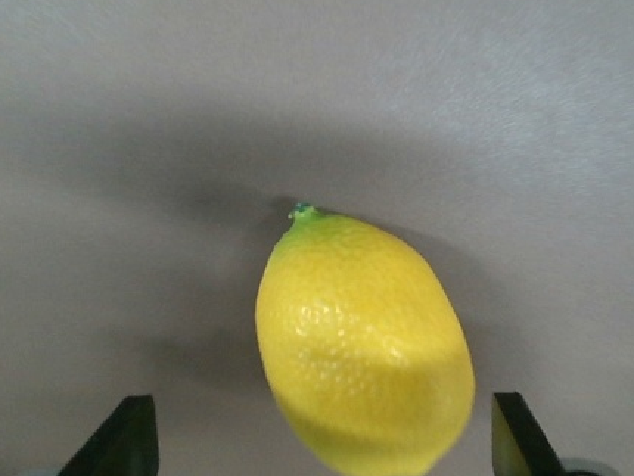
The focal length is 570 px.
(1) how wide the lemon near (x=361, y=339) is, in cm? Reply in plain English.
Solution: The real-world width of the lemon near (x=361, y=339) is close to 7.1 cm.
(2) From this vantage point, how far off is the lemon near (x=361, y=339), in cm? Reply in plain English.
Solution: Seen from the camera, the lemon near (x=361, y=339) lies at a depth of 15.7 cm.
